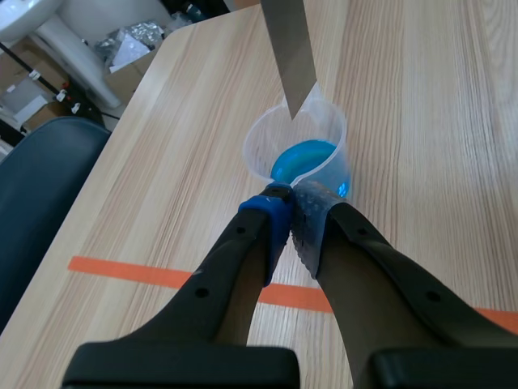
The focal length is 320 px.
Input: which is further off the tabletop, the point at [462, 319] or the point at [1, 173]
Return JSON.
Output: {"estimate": "point at [462, 319]"}
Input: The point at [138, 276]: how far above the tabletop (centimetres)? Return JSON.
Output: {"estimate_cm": 0.0}
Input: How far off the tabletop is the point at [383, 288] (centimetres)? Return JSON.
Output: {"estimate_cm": 20.3}
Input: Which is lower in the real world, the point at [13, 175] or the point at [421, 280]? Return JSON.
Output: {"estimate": "point at [13, 175]"}
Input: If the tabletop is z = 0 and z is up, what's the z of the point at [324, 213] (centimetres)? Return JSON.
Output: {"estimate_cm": 19.1}
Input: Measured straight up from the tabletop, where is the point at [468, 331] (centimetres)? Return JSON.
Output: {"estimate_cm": 21.2}
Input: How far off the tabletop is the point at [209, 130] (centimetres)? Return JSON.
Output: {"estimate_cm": 0.0}
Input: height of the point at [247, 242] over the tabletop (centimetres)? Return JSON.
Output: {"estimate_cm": 21.0}
